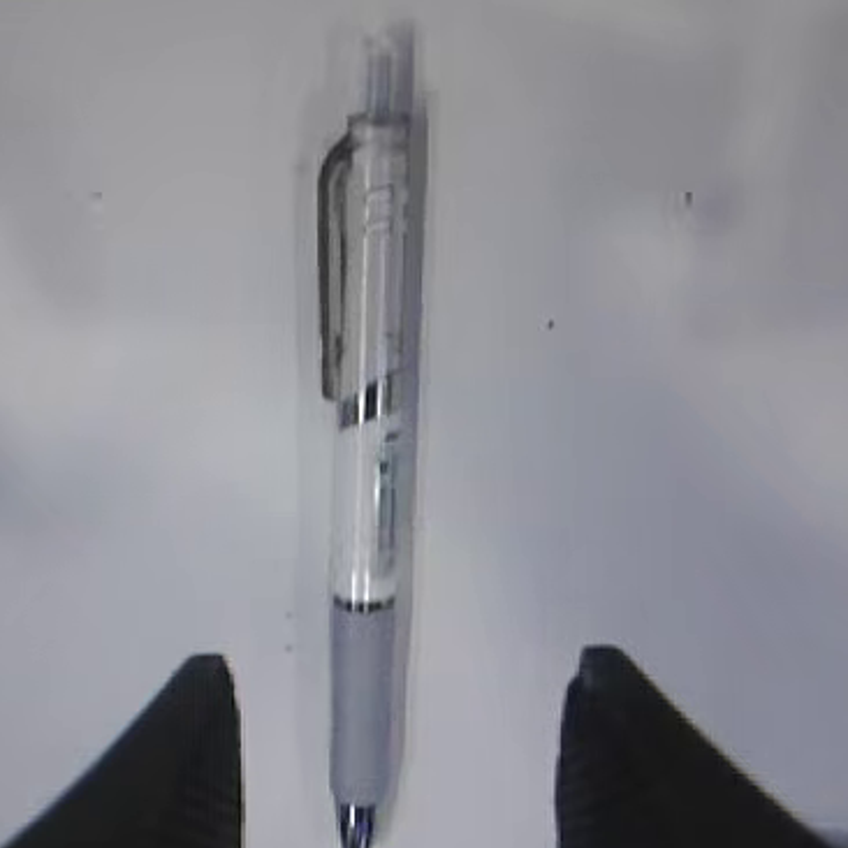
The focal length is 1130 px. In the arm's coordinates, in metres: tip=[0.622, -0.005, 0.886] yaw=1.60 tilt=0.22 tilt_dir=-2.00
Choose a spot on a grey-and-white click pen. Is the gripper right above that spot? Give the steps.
Grey-and-white click pen: pixel (369, 455)
Where the gripper would land: (481, 427)
Gap right in the picture: about -0.020 m
Gap up in the picture: about -0.005 m
Picture right, in the arm's axes = (cos(yaw), sin(yaw)) = (cos(1.60), sin(1.60)) = (-0.029, 1.000)
Picture up, in the arm's axes = (-sin(yaw), cos(yaw)) = (-1.000, -0.029)
Move = gap right * picture right + gap up * picture up = -0.020 * (-0.029, 1.000) + (-0.005) * (-1.000, -0.029) = (0.006, -0.020) m
Goal = tip + move = (0.622, -0.005) + (0.006, -0.020) = (0.628, -0.025) m
Distance to move = sqrt(0.006^2 + (-0.020)^2) = 0.021 m
Lined up (within 0.02 m)? 0.021 >= 0.02, so no
